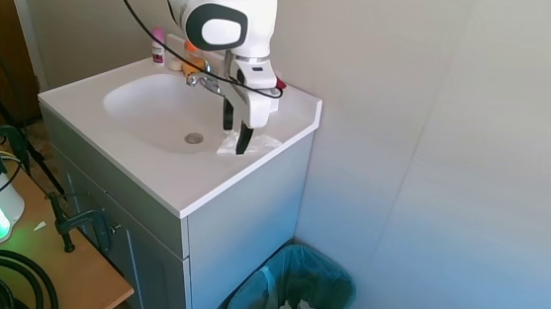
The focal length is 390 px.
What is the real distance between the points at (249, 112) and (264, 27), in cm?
15.7
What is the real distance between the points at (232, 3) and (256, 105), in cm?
18.5
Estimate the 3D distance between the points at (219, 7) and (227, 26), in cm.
3.3
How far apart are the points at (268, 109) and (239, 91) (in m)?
0.079
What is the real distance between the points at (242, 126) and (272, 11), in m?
0.231
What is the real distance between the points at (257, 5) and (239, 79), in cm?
13.6
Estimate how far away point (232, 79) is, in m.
0.779
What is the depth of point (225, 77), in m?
0.851
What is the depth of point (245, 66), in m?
0.731
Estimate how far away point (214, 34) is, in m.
0.672
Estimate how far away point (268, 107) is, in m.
0.739
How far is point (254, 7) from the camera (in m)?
0.684
